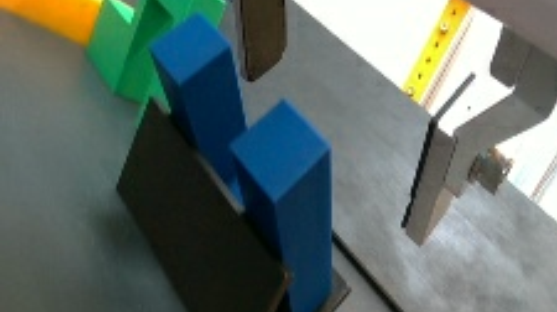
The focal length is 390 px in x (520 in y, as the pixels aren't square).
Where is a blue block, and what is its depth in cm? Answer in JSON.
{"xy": [285, 167], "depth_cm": 15.2}
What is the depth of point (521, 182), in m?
0.534
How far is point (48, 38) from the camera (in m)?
0.322
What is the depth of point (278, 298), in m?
0.170
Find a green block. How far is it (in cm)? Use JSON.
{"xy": [122, 38], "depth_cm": 32.6}
